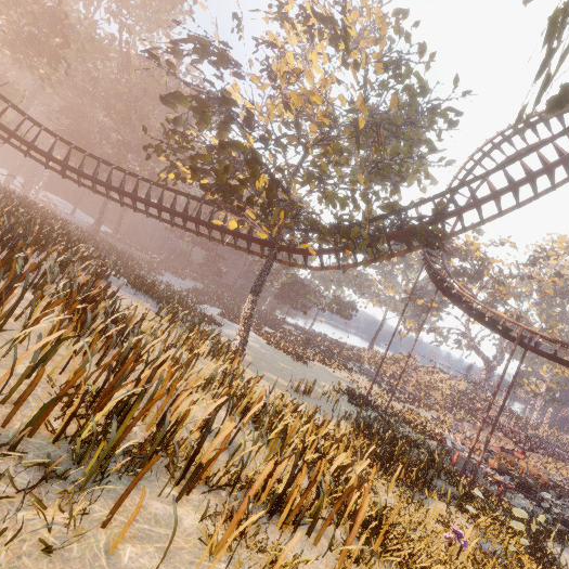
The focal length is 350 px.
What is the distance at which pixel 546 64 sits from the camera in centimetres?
292

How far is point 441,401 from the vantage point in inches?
1979

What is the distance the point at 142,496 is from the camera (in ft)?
10.6

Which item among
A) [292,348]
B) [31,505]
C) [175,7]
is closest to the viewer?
[31,505]

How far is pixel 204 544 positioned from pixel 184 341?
11140 mm

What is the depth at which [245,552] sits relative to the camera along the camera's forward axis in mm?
4363

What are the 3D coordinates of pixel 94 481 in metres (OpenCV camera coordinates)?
(-2.14, 2.25, 4.01)

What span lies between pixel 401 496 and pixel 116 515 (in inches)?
421

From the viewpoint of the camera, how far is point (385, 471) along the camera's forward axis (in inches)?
536

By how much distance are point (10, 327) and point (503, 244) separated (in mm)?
52578

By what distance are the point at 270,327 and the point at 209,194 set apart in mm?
32953

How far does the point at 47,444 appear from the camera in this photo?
4179 millimetres

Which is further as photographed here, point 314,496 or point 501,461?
point 501,461

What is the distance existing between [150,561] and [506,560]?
11982 mm

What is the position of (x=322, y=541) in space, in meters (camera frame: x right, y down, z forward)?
(0.66, 4.37, 5.74)

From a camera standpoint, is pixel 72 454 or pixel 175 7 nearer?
pixel 72 454

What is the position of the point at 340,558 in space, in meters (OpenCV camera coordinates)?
(0.82, 3.92, 4.79)

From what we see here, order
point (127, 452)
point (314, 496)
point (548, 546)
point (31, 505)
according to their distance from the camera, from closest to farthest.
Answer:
1. point (31, 505)
2. point (127, 452)
3. point (314, 496)
4. point (548, 546)

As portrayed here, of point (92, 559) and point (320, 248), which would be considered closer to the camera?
point (92, 559)

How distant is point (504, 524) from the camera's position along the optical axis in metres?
12.3

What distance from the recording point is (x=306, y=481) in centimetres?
802

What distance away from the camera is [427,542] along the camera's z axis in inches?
343

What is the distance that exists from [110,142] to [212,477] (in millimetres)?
56134
